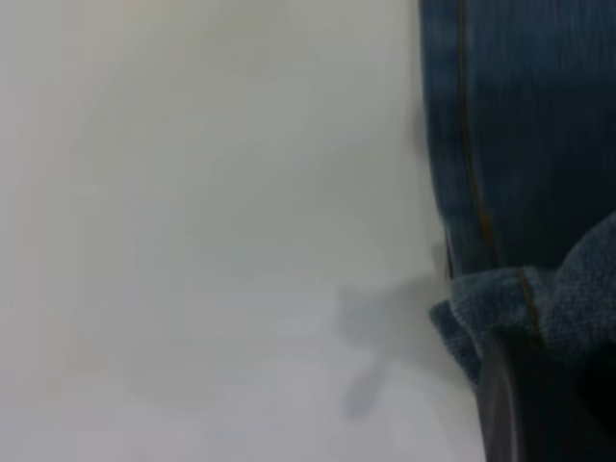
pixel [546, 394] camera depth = 3.9 in
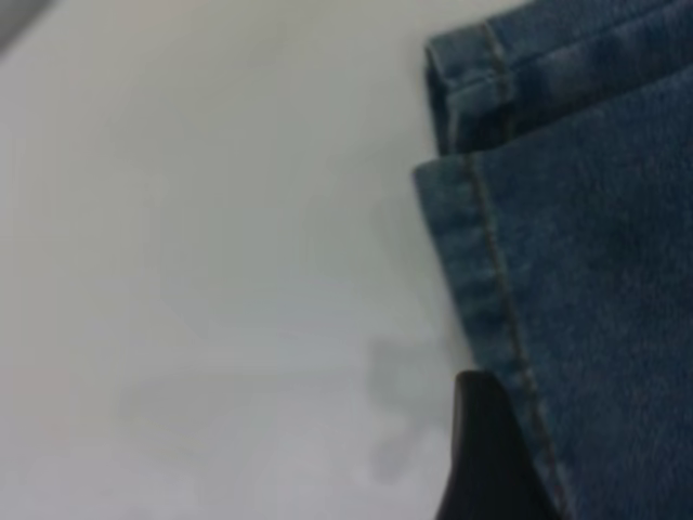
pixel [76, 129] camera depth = 8.3 in
